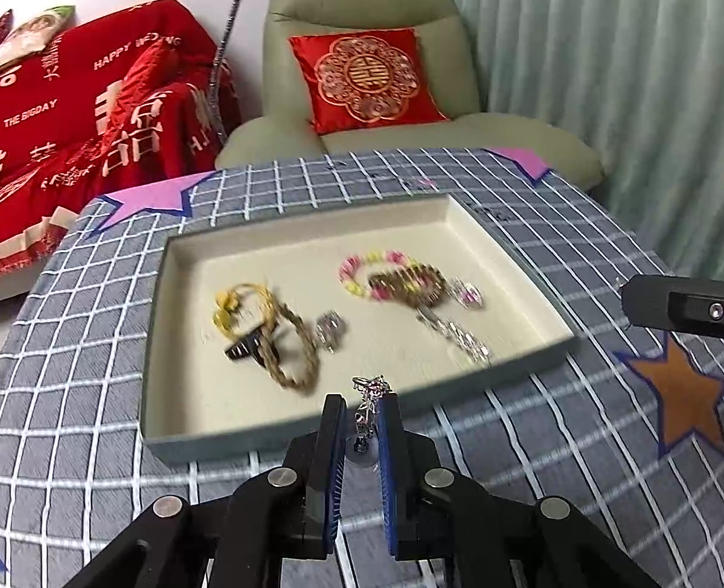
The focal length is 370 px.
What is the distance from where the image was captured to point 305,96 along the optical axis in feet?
3.35

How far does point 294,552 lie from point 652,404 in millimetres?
290

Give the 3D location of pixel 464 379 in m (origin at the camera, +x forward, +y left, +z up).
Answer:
(0.208, -0.060, -0.050)

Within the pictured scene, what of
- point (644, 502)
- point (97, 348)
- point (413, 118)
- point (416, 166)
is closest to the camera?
point (644, 502)

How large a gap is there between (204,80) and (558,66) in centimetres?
115.3

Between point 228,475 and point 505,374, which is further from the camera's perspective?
point 505,374

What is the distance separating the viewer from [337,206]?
1.156 feet

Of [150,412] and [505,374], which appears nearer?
[150,412]

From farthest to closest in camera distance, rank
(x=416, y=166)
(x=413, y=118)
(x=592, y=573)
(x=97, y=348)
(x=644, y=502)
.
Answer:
1. (x=413, y=118)
2. (x=416, y=166)
3. (x=97, y=348)
4. (x=644, y=502)
5. (x=592, y=573)

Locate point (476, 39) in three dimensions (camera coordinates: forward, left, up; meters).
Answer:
(1.195, -0.457, 1.029)

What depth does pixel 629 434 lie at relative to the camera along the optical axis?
0.20m

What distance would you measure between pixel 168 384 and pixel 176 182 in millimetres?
377

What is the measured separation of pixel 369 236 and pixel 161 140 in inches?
27.60

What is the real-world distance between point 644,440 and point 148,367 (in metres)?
0.34

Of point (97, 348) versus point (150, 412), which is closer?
point (150, 412)

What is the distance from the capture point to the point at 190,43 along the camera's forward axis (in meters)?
1.13

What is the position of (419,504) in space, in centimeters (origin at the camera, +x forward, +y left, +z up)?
(7.3, -1.3, -4.7)

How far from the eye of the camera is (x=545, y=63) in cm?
93.0

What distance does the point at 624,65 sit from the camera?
0.65 meters

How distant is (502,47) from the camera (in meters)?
1.09

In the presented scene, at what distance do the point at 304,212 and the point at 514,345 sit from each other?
220 millimetres

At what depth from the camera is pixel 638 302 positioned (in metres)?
0.11

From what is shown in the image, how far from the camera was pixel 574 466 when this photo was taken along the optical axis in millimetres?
190
